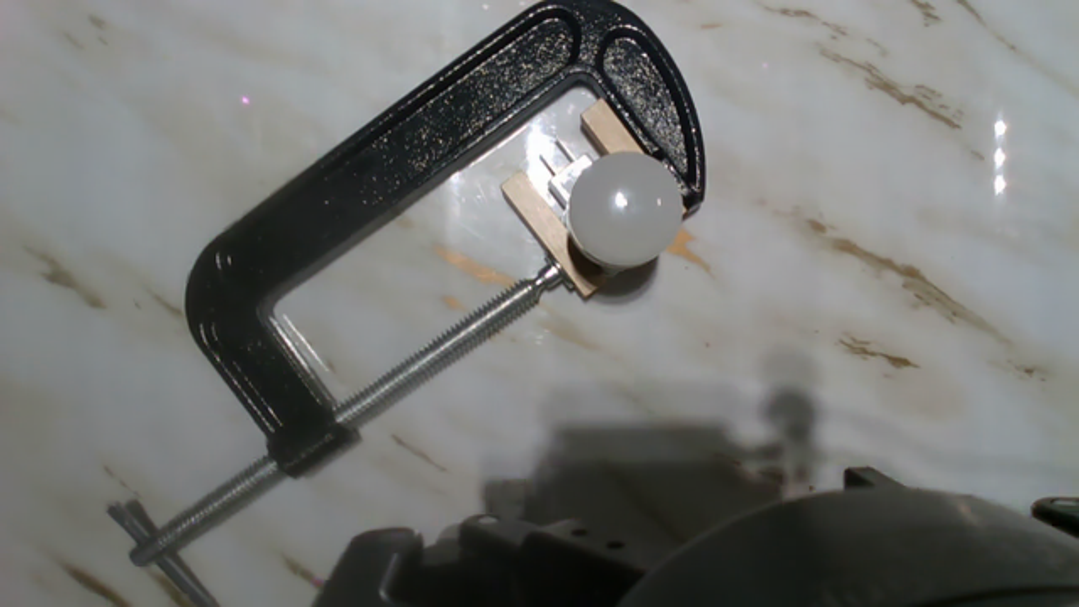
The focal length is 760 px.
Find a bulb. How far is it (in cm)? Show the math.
Location: (624, 216)
Edge pixels: (582, 252), (665, 168)
Size in pixels = sqrt((665 - 582)^2 + (252 - 168)^2) = 118 px
Real size: about 4.9 cm
Depth = focal length * real size / size in pixels = 760 * 4.9 / 118 = 31.6 cm
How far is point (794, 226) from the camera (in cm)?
42.3
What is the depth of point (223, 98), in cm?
42.1
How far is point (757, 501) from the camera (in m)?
0.43
